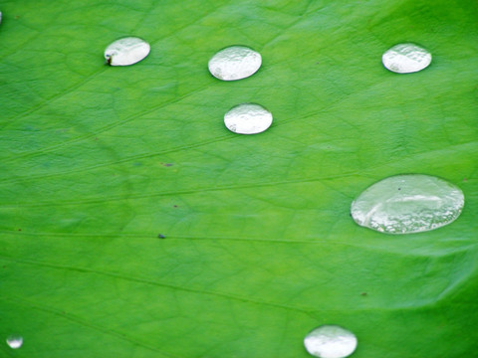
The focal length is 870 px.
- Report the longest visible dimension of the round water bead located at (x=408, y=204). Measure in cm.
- About 2.1 cm.
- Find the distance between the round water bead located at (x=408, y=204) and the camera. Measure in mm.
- About 160 mm.
